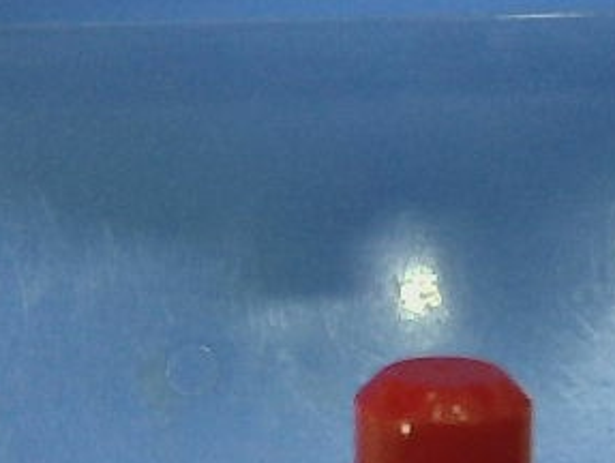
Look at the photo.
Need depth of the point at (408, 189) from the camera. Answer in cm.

Roughly 30.9 cm.

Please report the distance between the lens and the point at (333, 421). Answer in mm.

Somewhere near 322 mm.

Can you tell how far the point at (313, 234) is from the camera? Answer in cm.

Roughly 31.2 cm.

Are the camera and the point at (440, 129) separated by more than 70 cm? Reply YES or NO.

NO.

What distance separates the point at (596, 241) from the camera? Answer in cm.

31.1 cm or so.

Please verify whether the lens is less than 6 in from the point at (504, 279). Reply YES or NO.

NO.

